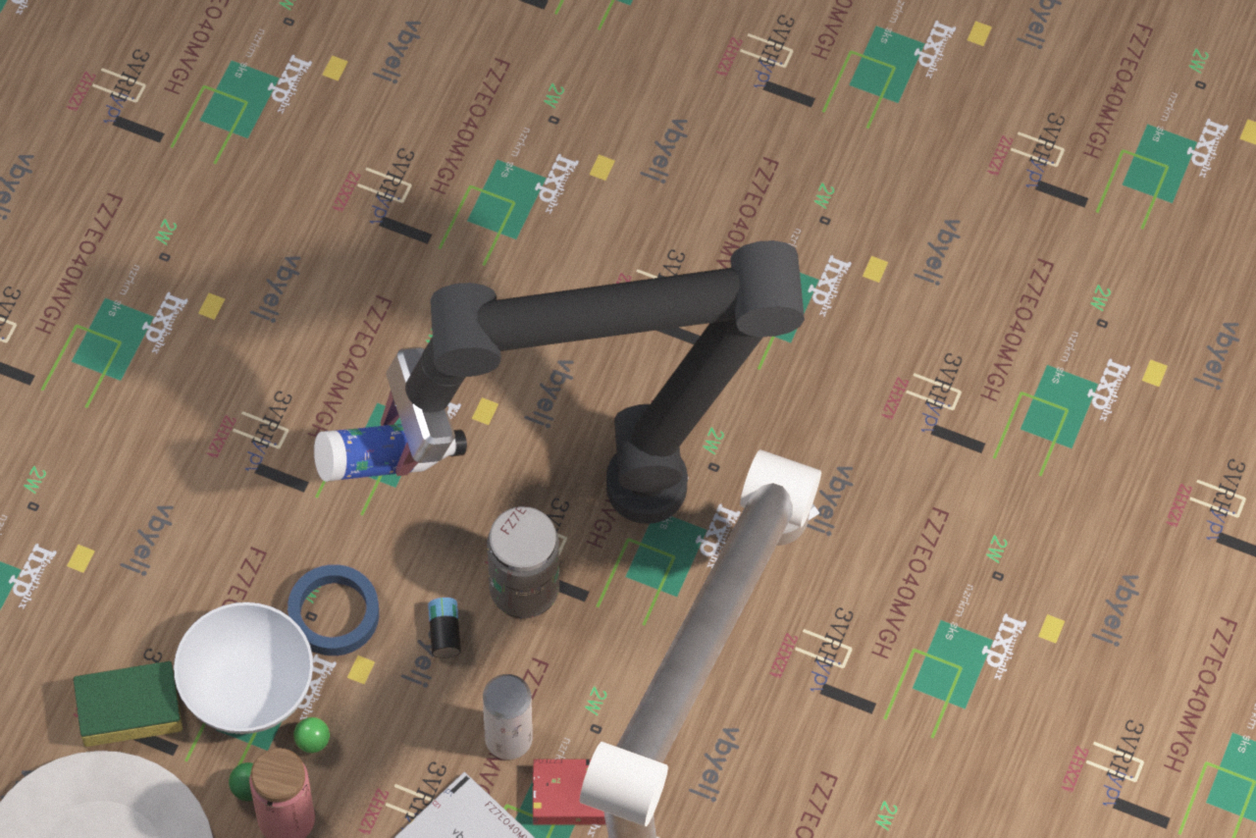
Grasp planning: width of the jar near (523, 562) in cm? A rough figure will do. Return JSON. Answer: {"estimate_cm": 8}
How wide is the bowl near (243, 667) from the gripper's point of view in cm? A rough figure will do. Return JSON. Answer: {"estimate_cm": 15}
